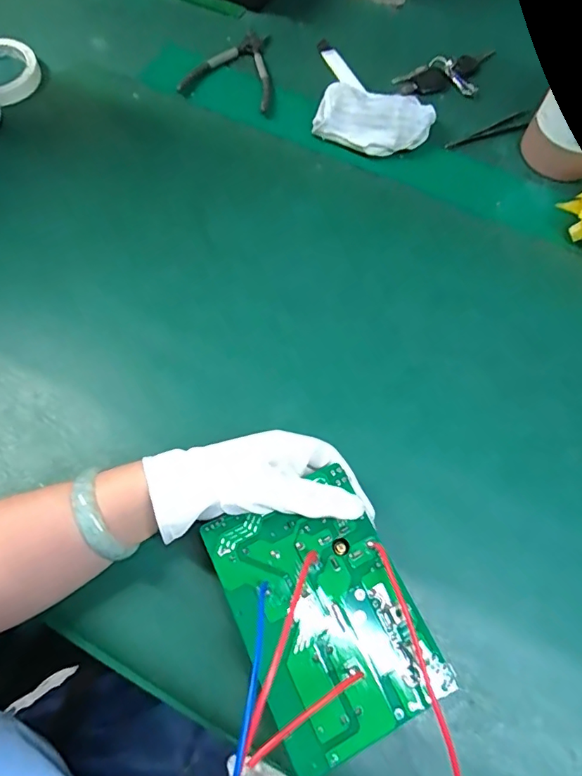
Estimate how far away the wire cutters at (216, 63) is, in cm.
58.7
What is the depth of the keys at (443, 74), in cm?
59.9
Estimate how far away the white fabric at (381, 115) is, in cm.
54.1
